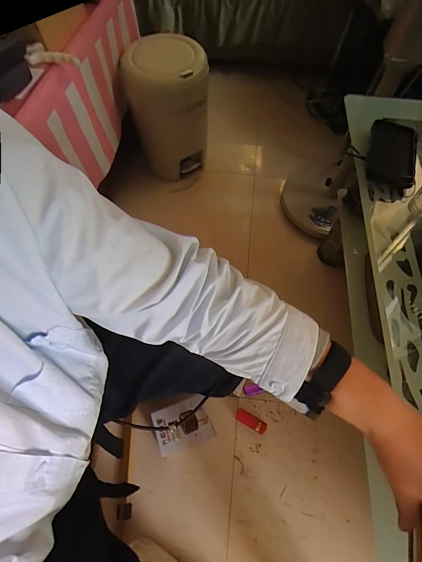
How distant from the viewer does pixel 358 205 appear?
2.221 ft

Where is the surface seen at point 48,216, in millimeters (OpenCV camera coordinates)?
(-107, -42, 200)

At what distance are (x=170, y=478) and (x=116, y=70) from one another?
1.060 metres

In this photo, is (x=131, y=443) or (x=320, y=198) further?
(x=320, y=198)

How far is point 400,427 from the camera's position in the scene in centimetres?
28.2

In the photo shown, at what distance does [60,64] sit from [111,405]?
0.667 metres

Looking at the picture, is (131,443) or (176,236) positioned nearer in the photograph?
(176,236)

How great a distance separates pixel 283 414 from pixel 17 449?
0.629 meters

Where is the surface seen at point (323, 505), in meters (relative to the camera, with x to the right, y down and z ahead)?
(0.236, 0.471, 0.638)

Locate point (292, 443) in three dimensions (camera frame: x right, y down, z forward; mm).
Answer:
(186, 373, 695)

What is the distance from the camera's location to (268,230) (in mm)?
1025

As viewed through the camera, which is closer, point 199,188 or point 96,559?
point 96,559

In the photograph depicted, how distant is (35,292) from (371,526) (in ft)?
2.520

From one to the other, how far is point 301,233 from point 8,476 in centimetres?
91.5

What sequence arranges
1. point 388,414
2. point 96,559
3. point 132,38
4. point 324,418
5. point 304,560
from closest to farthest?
point 388,414 < point 96,559 < point 304,560 < point 324,418 < point 132,38

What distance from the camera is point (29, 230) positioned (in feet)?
0.623

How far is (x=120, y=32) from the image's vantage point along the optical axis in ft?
2.627

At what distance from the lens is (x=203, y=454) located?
67.7 centimetres

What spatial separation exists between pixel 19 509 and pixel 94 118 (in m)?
0.771

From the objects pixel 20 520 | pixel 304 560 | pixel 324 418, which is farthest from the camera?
pixel 324 418

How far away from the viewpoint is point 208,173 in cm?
102.9

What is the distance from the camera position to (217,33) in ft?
3.343

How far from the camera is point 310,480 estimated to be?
2.161ft
